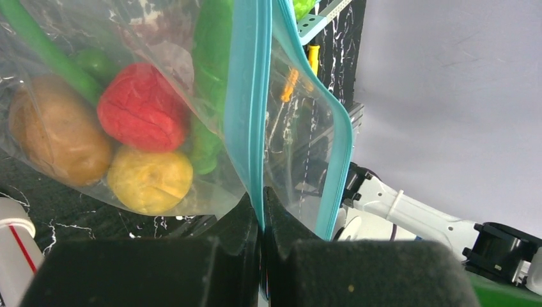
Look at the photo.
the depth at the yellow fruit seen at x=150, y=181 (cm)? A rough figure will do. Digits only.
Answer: 23
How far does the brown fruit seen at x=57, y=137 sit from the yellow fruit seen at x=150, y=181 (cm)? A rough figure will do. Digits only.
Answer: 7
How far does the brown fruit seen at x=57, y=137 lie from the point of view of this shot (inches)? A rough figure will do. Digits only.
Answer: 8
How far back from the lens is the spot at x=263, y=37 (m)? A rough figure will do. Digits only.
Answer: 0.09
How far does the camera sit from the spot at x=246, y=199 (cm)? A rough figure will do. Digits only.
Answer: 12
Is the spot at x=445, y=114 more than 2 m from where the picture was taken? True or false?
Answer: False
